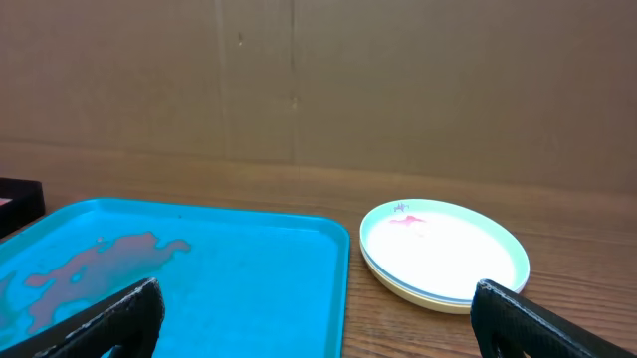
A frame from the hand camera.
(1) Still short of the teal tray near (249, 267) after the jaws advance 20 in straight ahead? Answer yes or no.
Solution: No
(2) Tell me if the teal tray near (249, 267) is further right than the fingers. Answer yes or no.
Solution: No
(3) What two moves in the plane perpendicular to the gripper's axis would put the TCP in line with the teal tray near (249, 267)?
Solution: Left: 3.1 in / down: 6.9 in
